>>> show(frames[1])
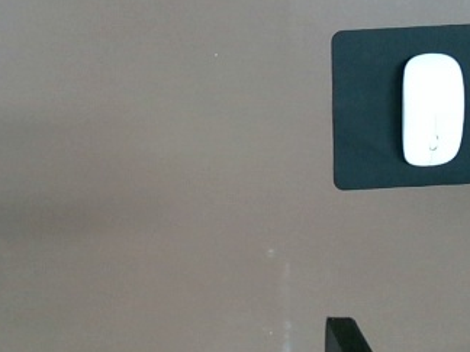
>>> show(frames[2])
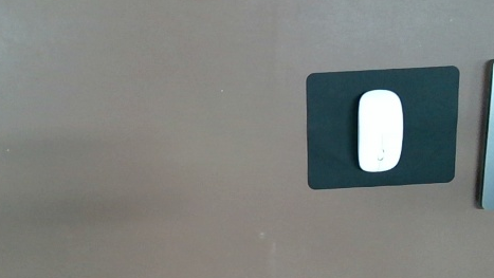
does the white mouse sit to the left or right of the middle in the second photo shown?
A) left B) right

B

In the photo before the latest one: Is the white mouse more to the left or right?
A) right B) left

A

